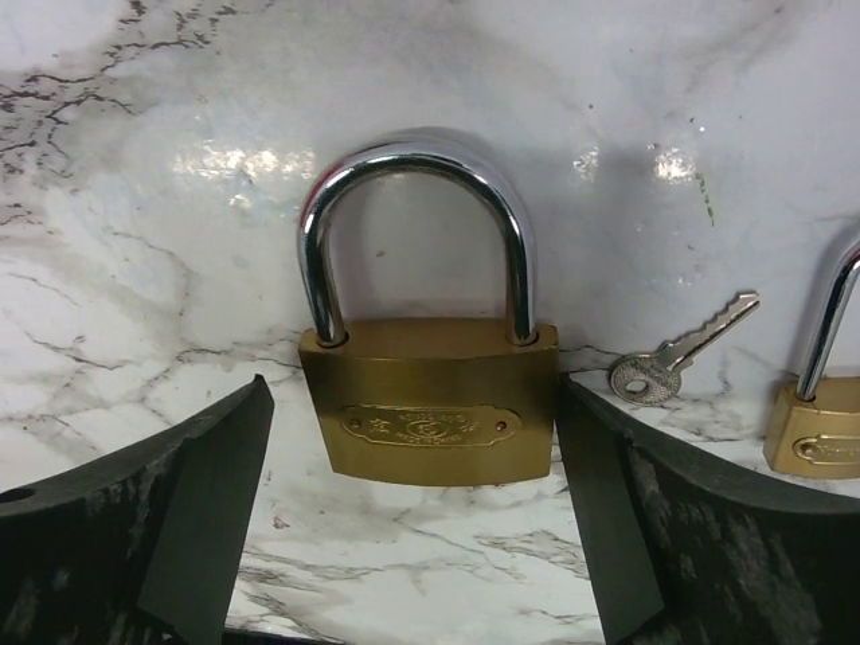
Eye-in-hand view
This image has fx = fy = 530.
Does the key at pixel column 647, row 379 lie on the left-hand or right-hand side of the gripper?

right

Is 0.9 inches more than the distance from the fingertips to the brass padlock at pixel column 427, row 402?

yes

